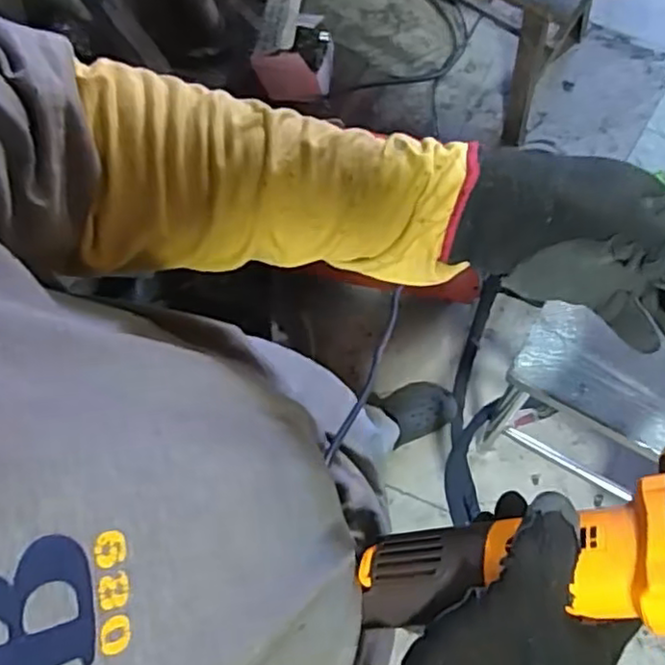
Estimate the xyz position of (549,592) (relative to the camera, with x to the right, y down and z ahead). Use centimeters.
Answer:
(10.6, 12.7, 30.1)

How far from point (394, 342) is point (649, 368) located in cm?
101.1

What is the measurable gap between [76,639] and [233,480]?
103 millimetres

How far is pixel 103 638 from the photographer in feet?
0.71

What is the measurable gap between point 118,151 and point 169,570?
0.22 meters

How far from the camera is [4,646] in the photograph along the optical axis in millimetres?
191

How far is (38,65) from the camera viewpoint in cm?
34.7

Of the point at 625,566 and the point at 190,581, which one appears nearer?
the point at 190,581

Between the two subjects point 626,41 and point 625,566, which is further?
point 626,41

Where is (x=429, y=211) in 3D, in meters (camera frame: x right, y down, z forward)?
(0.057, -0.066, 0.363)

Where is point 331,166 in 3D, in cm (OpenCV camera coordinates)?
(0.4, -8.8, 36.7)

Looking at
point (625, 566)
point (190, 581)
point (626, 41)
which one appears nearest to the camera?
point (190, 581)

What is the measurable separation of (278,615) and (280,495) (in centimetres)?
5.8

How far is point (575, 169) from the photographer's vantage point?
344 millimetres

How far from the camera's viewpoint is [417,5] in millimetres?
1686

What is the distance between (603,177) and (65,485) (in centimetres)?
28.9

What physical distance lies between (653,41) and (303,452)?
1608 mm

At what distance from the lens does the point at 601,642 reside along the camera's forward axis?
1.042ft

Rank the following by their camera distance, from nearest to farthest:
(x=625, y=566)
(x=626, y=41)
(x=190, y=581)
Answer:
(x=190, y=581) < (x=625, y=566) < (x=626, y=41)

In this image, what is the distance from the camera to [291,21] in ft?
4.80

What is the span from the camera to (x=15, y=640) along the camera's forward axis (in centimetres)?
19.4

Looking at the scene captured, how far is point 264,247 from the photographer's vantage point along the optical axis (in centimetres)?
39.3
